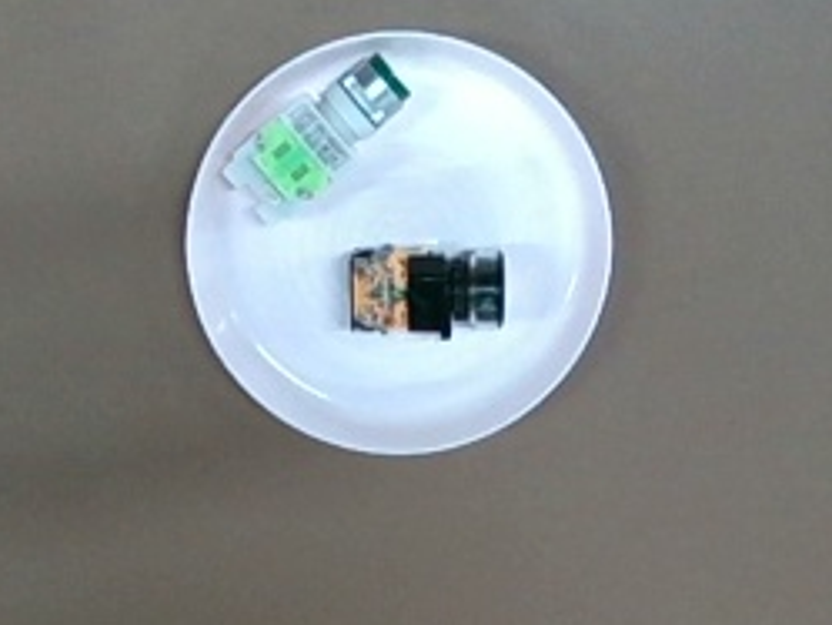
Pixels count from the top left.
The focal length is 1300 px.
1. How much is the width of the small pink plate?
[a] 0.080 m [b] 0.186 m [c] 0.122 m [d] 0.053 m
b
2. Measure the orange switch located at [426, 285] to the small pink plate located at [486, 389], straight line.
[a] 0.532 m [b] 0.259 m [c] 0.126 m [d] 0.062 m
d
